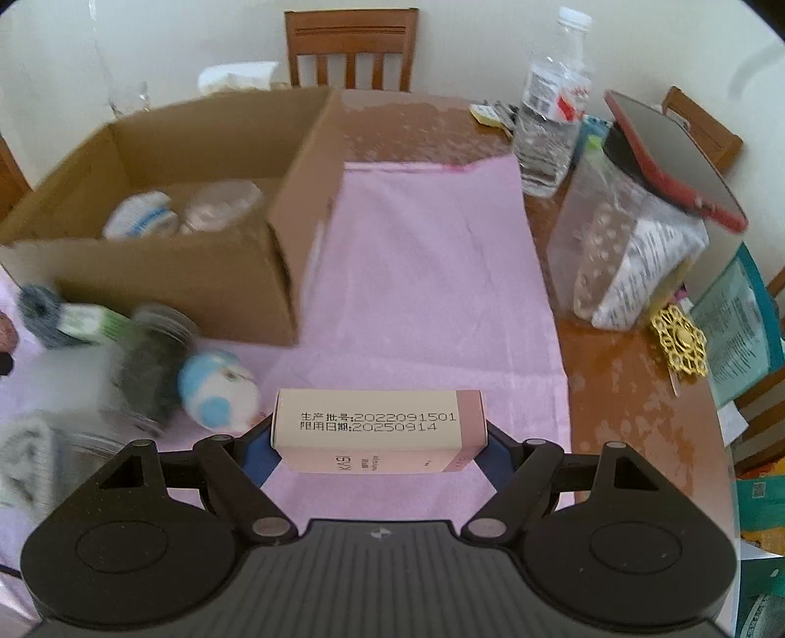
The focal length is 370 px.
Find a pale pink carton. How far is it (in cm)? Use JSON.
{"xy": [378, 432], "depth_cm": 11.6}
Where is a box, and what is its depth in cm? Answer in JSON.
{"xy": [196, 275], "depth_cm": 18.2}
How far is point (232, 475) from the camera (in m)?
0.073
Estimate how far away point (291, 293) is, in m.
0.204
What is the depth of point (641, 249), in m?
0.209
